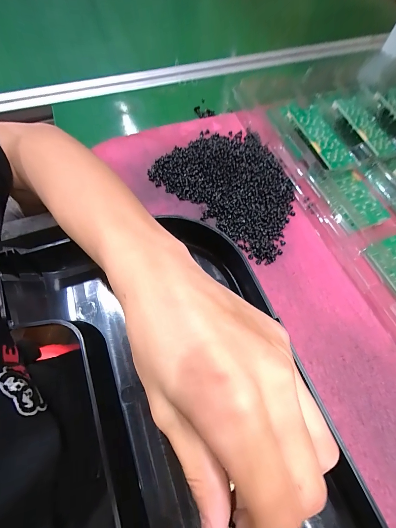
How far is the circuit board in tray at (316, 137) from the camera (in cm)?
29.9
